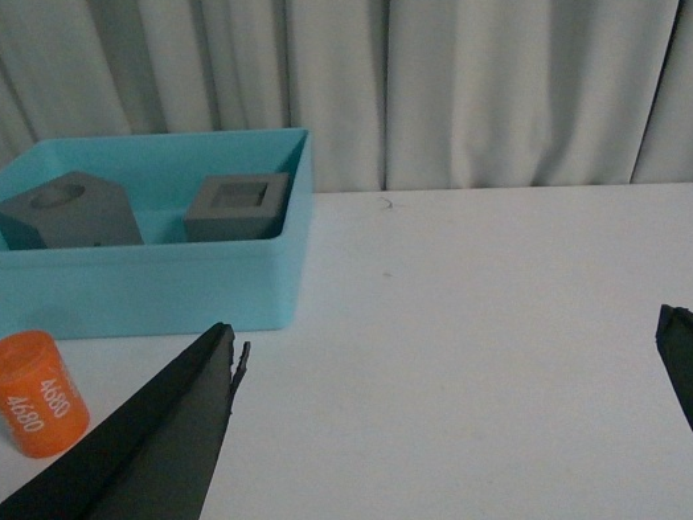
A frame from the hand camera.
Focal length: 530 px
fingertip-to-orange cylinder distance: 369 millimetres.
